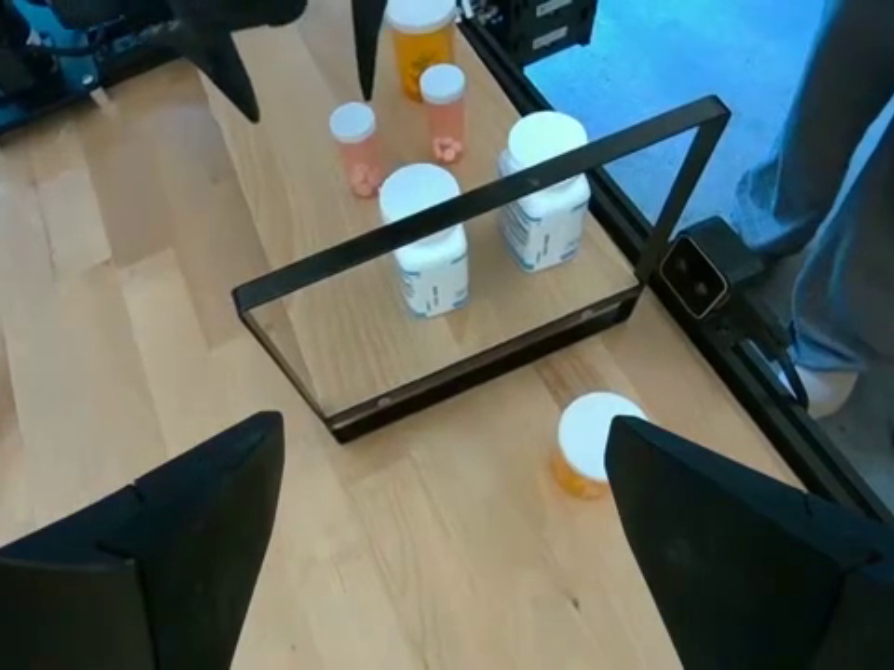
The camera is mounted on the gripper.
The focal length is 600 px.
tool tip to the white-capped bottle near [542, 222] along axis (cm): 22.2
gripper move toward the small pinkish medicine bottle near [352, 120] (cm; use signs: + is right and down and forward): (-3.4, -5.7, +27.7)
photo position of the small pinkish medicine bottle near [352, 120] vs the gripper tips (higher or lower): higher
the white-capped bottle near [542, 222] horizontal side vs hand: right
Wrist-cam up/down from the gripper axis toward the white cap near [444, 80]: up
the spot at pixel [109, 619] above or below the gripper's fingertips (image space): below
